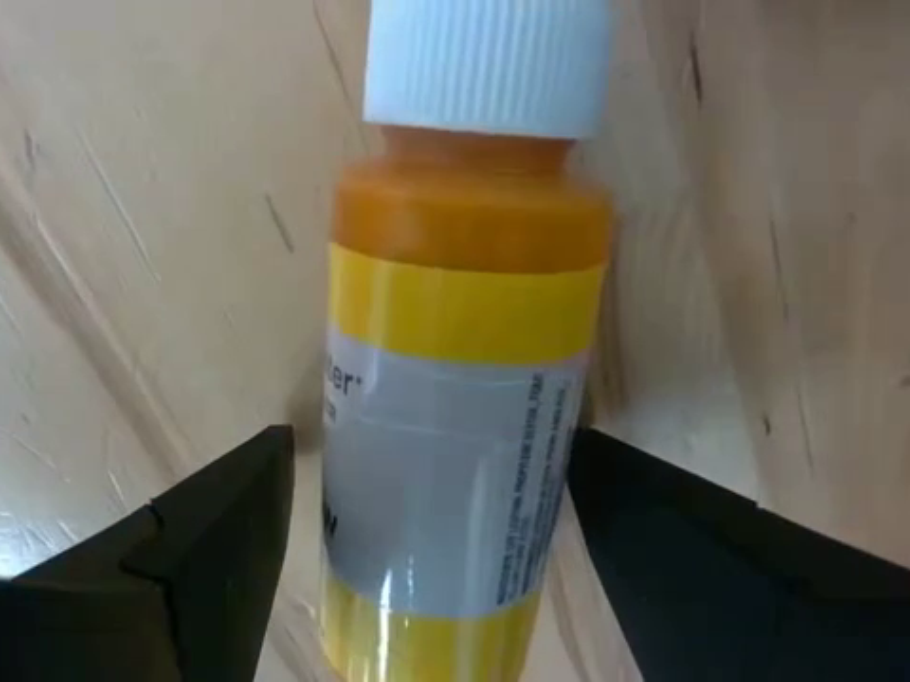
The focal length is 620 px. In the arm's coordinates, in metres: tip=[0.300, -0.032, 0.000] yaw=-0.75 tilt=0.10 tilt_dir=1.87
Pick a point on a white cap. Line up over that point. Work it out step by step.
White cap: at (484, 65)
Spot straight below the gripper: (435, 453)
Error right in the picture ≈ 0.004 m
Error up in the picture ≈ 0.060 m
Picture right, in the arm's axes = (cos(yaw), sin(yaw)) = (cos(-0.75), sin(-0.75)) = (0.732, -0.682)
Picture up, in the arm's axes = (-sin(yaw), cos(yaw)) = (0.682, 0.732)
Move = error right × picture right + error up × picture up = 0.004 × (0.732, -0.682) + 0.060 × (0.682, 0.732) = (0.044, 0.041) m
Goal = tip + move = (0.300, -0.032) + (0.044, 0.041) = (0.344, 0.009) m
Distance to move = √(0.044² + 0.041²) = 0.060 m
Lined up already (within 0.02 m)? 0.060 ≥ 0.02, so no
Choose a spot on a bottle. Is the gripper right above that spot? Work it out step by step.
Bottle: at (473, 226)
Spot straight below the gripper: (435, 453)
Error right in the picture ≈ 0.003 m
Error up in the picture ≈ 0.044 m
Picture right, in the arm's axes = (cos(yaw), sin(yaw)) = (cos(-0.75), sin(-0.75)) = (0.732, -0.682)
Picture up, in the arm's axes = (-sin(yaw), cos(yaw)) = (0.682, 0.732)
Move = error right × picture right + error up × picture up = 0.003 × (0.732, -0.682) + 0.044 × (0.682, 0.732) = (0.032, 0.030) m
Goal = tip + move = (0.300, -0.032) + (0.032, 0.030) = (0.332, -0.002) m
Distance to move = √(0.032² + 0.030²) = 0.044 m
Lined up (within 0.02 m)? 0.044 ≥ 0.02, so no
